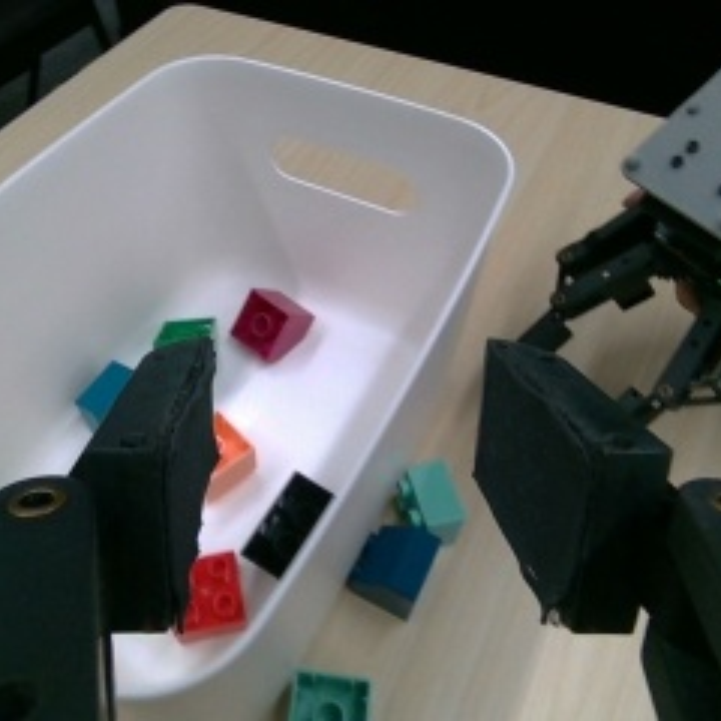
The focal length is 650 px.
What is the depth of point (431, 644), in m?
0.29
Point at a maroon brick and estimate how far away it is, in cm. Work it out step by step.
Location: (271, 322)
Edges: (240, 306), (295, 343)
Size in the image = sqrt((295 - 240)**2 + (343 - 306)**2) = 66 px
Physical size ~ 3.9 cm
Depth = focal length * physical size / size in the image = 650 * 3.9 / 66 = 38.4 cm
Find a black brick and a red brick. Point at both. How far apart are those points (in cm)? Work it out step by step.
Black brick: at (289, 521), depth ~ 30.1 cm
Red brick: at (211, 593), depth ~ 29.2 cm
Difference in the image plane ~ 4.6 cm
Depth difference = 30.1 - 29.2 = 0.9 cm
Total distance = sqrt(difference in the image plane**2 + depth difference**2) = sqrt(4.6**2 + 0.9**2) = 4.7 cm
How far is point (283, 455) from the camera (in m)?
0.35
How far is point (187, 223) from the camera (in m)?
0.38
